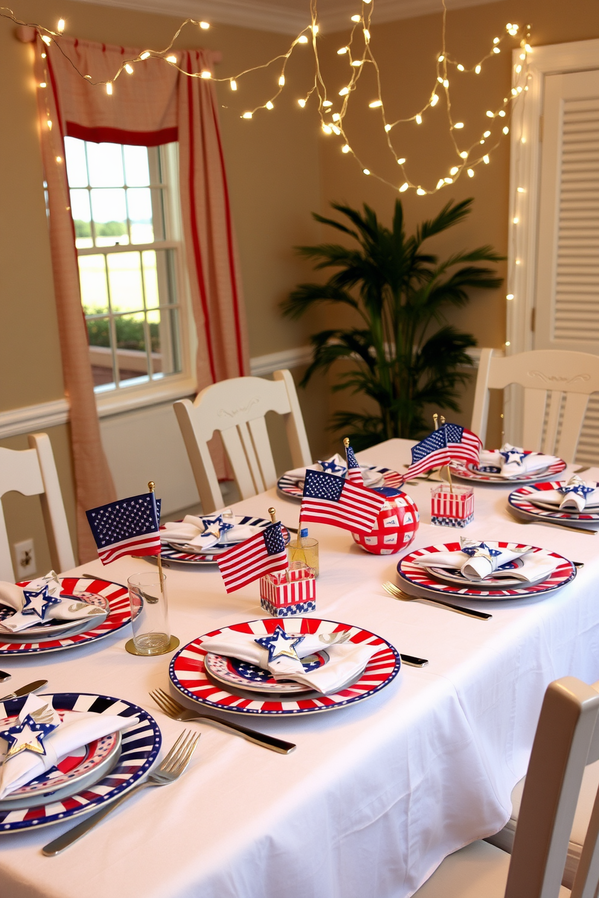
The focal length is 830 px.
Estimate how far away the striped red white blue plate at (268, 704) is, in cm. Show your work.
Edge pixels: (168, 666), (399, 666)
True size ≈ 33.9 cm
Size in the image = 399 - 168 = 231 px
Depth = focal length * true size / size in the image = 830 * 33.9 / 231 = 121.8 cm
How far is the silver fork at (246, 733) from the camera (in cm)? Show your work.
Edge pixels: (150, 695), (289, 752)
True size ≈ 21.2 cm
Size in the image = sqrt((289 - 150)^2 + (752 - 695)^2) = 150 px
Depth = focal length * true size / size in the image = 830 * 21.2 / 150 = 117.3 cm
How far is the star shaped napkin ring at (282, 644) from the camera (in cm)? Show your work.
Edge pixels: (254, 640), (303, 640)
True size ≈ 7.3 cm
Size in the image = 303 - 254 = 49 px
Depth = focal length * true size / size in the image = 830 * 7.3 / 49 = 123.7 cm
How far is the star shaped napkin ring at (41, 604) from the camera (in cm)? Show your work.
Edge pixels: (25, 601), (60, 601)
True size ≈ 6.2 cm
Size in the image = 60 - 25 = 35 px
Depth = focal length * true size / size in the image = 830 * 6.2 / 35 = 147.0 cm
